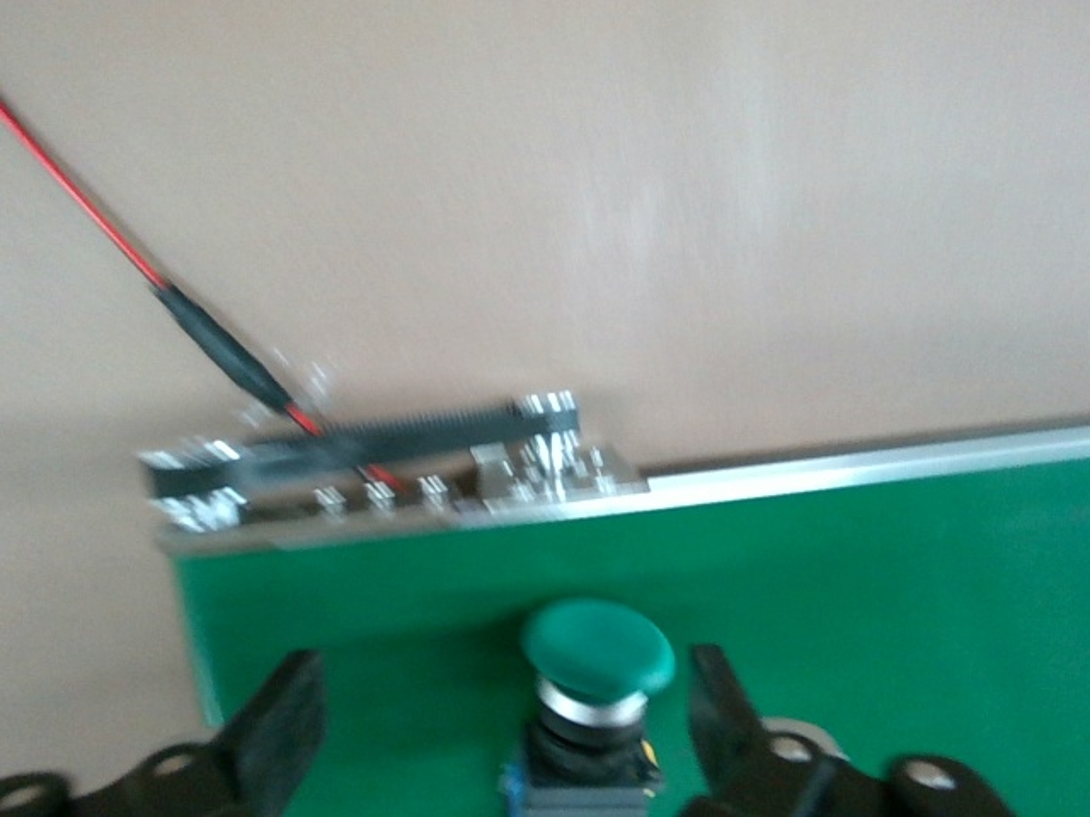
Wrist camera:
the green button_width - 1.6 inches
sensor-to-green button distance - 7.1 inches
